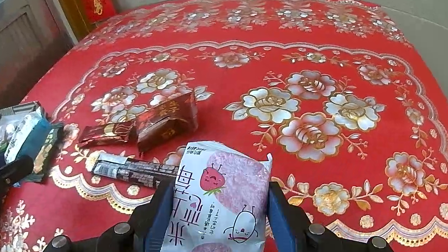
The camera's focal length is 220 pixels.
what length is the red-brown foil packet at pixel 174,117
I'd say 0.063 m.
Depth of the red-brown foil packet at pixel 174,117 from the viewer?
It's 0.199 m away.
So how far is the white-and-pink snack packet at pixel 213,242 from the red-brown foil packet at pixel 174,117?
Around 0.126 m.
